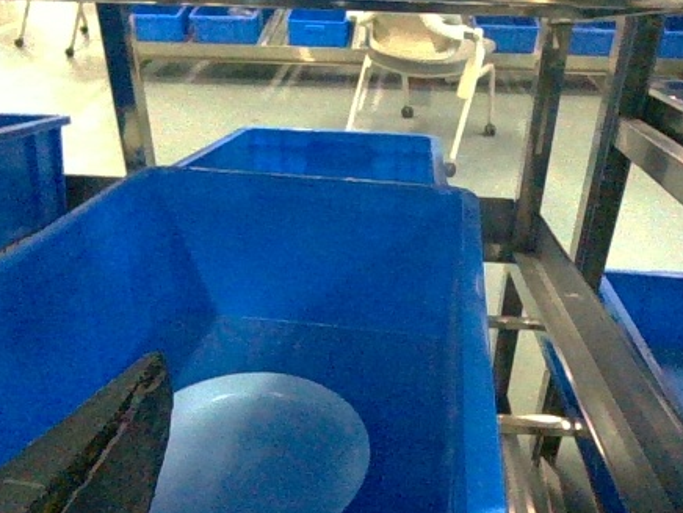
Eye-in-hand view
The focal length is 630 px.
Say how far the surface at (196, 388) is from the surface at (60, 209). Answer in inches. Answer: 27.5 in
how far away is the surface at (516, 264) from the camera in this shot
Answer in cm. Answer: 95.1 cm
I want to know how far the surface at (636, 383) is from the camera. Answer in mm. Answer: 573 mm
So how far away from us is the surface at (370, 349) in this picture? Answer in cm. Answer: 62.2 cm
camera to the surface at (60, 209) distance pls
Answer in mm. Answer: 1100 mm
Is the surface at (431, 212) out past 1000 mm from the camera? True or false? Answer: false
